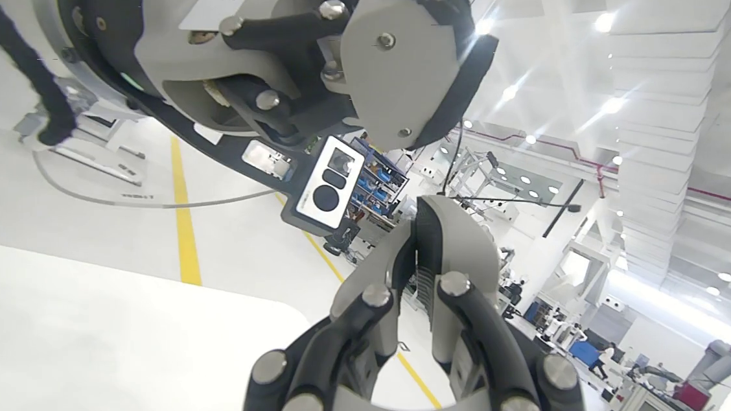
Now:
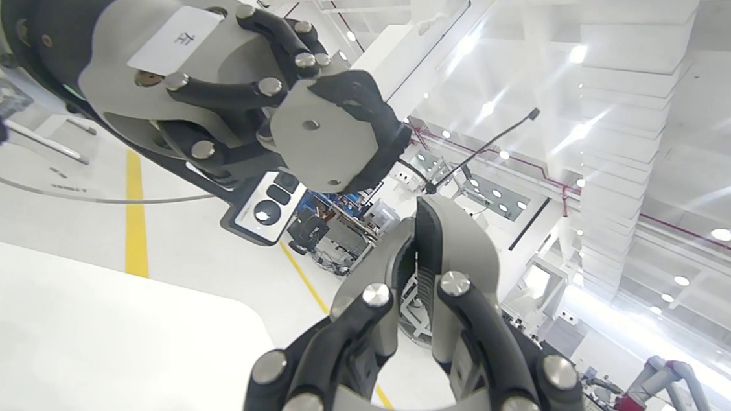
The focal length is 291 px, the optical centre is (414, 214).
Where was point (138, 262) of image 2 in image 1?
[191, 271]
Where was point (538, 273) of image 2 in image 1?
[577, 259]
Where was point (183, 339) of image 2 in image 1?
[237, 341]
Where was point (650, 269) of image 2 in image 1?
[704, 247]
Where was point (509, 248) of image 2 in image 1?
[542, 235]
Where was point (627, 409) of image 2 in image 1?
[689, 398]
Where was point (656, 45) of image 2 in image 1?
[695, 0]
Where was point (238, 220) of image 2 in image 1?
moved
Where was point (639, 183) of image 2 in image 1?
[685, 155]
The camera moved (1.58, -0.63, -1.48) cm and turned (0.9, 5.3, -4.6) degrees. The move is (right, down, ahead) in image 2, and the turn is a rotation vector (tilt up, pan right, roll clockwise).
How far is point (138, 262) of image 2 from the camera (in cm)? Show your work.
Match in image 1: (191, 271)
Lens distortion: small
Without the rotation = (191, 271) rotated by (-0.9, -5.3, 4.6) degrees = (140, 260)
Disparity in x = 140 - 138 = 2 px, too small to triangulate
Depth ≈ 151.9 cm
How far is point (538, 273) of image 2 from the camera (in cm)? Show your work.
Match in image 1: (577, 259)
Lens distortion: small
Without the rotation = (577, 259) rotated by (-0.9, -5.3, 4.6) degrees = (540, 273)
Disparity in x = 540 - 538 = 2 px, too small to triangulate
Depth ≈ 683.7 cm
